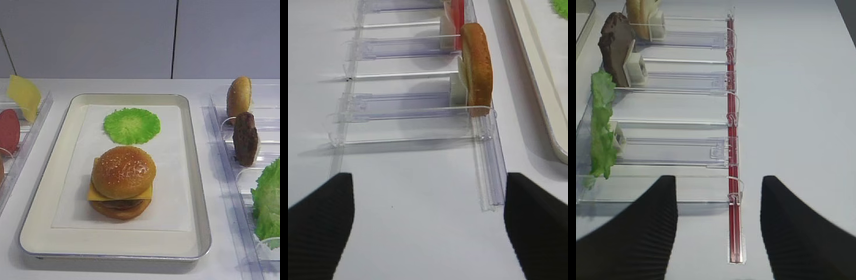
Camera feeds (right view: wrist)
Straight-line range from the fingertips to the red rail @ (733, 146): 21.8 cm.
